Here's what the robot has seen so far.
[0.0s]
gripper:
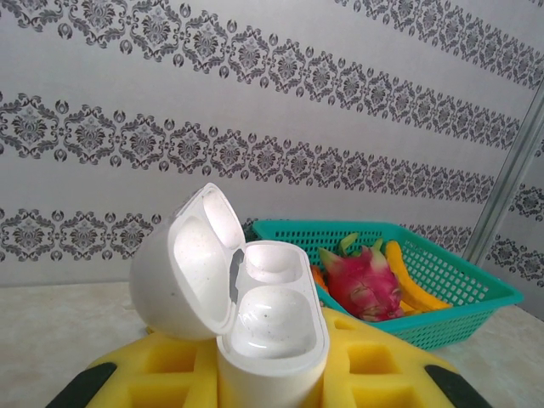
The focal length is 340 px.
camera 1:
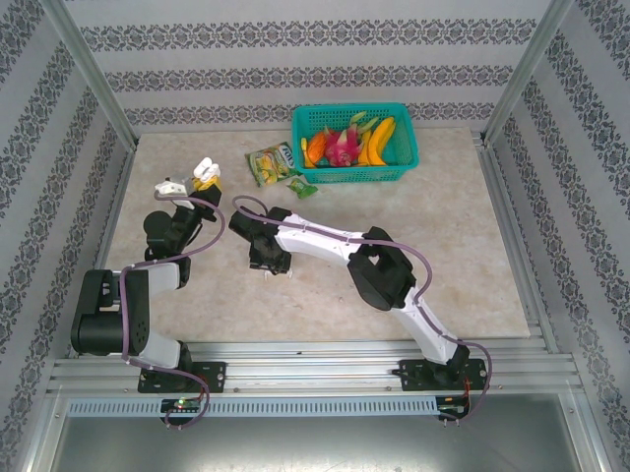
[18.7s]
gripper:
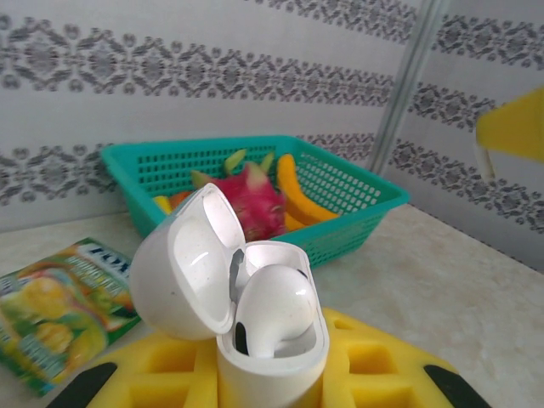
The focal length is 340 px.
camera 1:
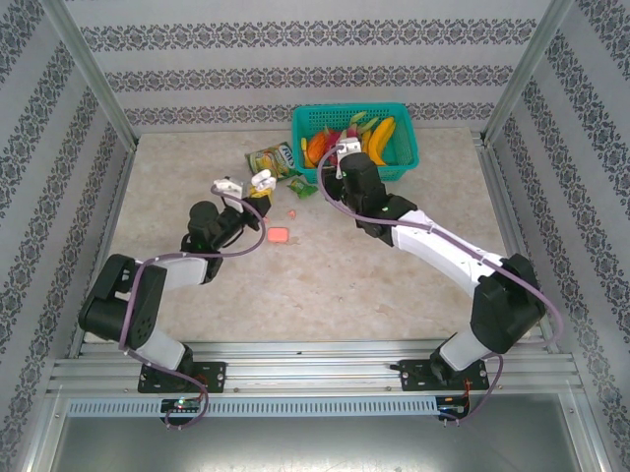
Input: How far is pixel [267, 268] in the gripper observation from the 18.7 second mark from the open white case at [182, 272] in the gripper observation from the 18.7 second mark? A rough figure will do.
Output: 18 millimeters
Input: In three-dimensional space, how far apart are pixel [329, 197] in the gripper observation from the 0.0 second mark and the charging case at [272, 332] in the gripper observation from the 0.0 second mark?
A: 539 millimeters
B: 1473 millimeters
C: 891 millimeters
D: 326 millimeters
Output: A
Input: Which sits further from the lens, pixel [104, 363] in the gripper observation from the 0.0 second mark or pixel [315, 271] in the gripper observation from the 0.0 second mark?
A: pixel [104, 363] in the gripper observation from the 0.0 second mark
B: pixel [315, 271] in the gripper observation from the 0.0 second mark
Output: B
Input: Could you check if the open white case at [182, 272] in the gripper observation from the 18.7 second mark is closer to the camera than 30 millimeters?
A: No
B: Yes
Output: A
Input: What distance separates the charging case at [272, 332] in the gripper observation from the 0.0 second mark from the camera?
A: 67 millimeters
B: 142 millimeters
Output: A
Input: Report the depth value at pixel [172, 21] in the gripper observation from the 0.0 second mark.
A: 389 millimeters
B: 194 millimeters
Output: A
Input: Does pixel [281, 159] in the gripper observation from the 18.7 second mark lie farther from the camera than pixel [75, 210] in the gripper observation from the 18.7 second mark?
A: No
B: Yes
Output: B
